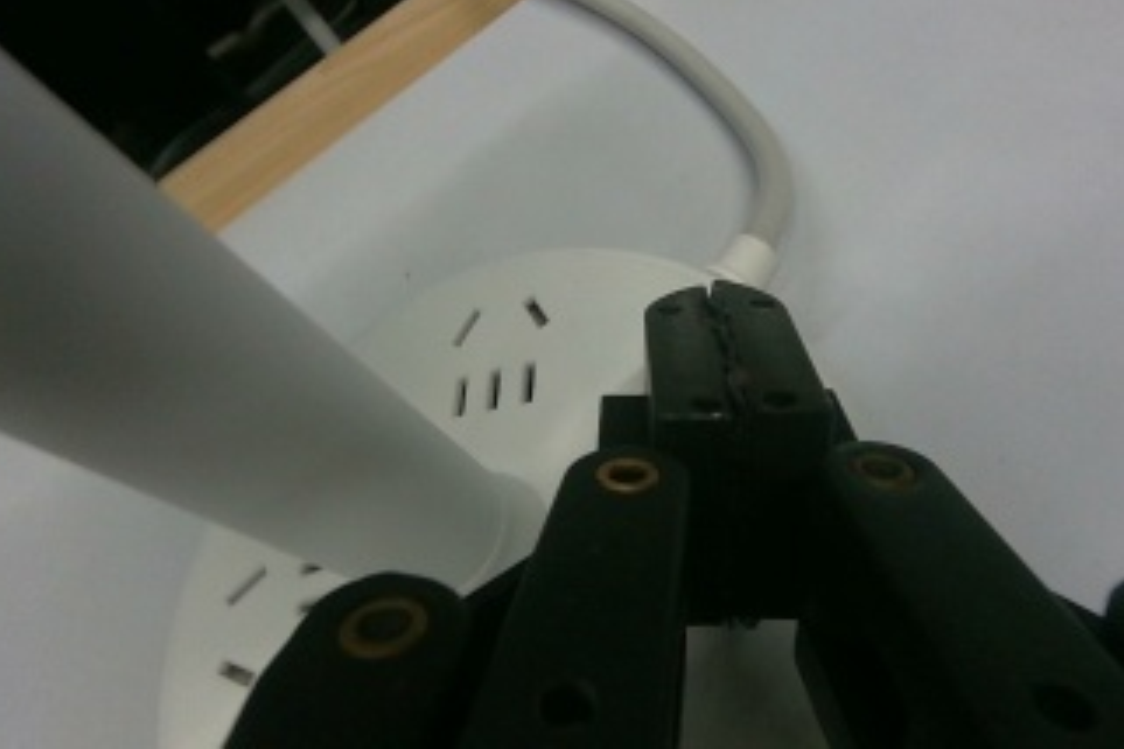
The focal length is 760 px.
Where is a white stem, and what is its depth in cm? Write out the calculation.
Location: (124, 365)
Endpoints: (49, 450), (219, 246)
Size in pixels = √((219 - 49)² + (450 - 246)²) = 266 px
True size ≈ 2.1 cm
Depth = focal length × true size / size in pixels = 760 × 2.1 / 266 = 6.0 cm
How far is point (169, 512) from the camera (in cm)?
18.0
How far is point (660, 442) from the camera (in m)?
0.077
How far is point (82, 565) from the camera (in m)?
0.181
